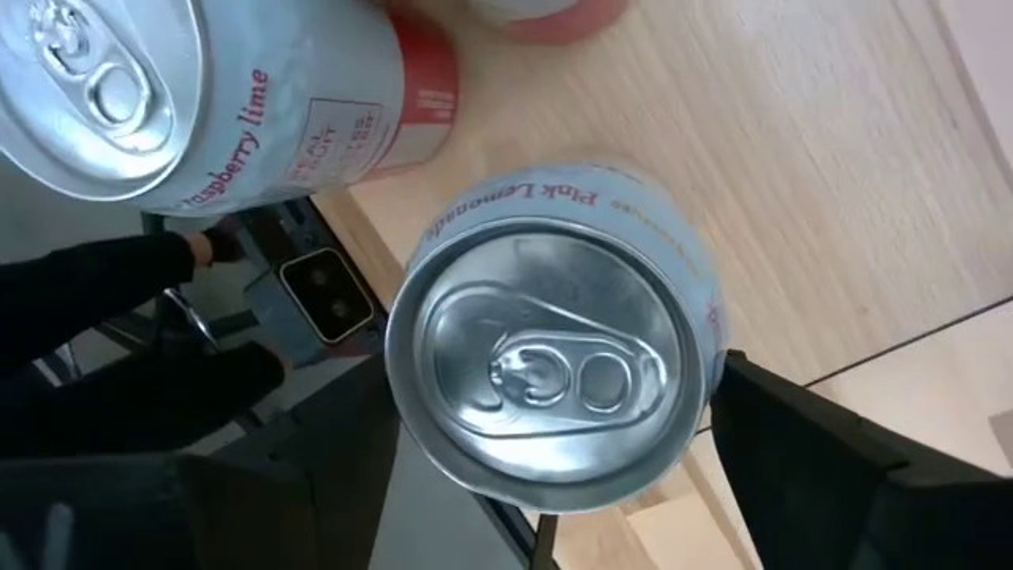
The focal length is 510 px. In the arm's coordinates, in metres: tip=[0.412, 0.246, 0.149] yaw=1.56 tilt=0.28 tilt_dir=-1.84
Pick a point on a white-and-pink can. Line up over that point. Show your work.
White-and-pink can: pixel (546, 372)
Going straight down, the gripper lands at: (560, 374)
Offset right in the picture ≈ 0.000 m
Offset up in the picture ≈ 0.008 m
Picture right, in the arm's axes = (cos(yaw), sin(yaw)) = (cos(1.56), sin(1.56)) = (0.011, 1.000)
Picture up, in the arm's axes = (-sin(yaw), cos(yaw)) = (-1.000, 0.011)
Move = offset right × picture right + offset up × picture up = 0.000 × (0.011, 1.000) + 0.008 × (-1.000, 0.011) = (-0.008, 0.000) m
Goal = tip + move = (0.412, 0.246) + (-0.008, 0.000) = (0.404, 0.246) m
Length of the move = √((-0.008)² + 0.000²) = 0.008 m
Lined up to begin with (within 0.02 m)? 0.008 < 0.02, so yes
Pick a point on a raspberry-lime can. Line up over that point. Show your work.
Raspberry-lime can: pixel (144, 95)
Going straight down, the gripper lands at: (560, 374)
Offset right in the picture ≈ -0.071 m
Offset up in the picture ≈ 0.055 m
Picture right, in the arm's axes = (cos(yaw), sin(yaw)) = (cos(1.56), sin(1.56)) = (0.011, 1.000)
Picture up, in the arm's axes = (-sin(yaw), cos(yaw)) = (-1.000, 0.011)
Move = offset right × picture right + offset up × picture up = -0.071 × (0.011, 1.000) + 0.055 × (-1.000, 0.011) = (-0.056, -0.070) m
Goal = tip + move = (0.412, 0.246) + (-0.056, -0.070) = (0.356, 0.176) m
Length of the move = √((-0.056)² + (-0.070)²) = 0.090 m
Lined up to begin with (within 0.02 m)? 0.090 ≥ 0.02, so no
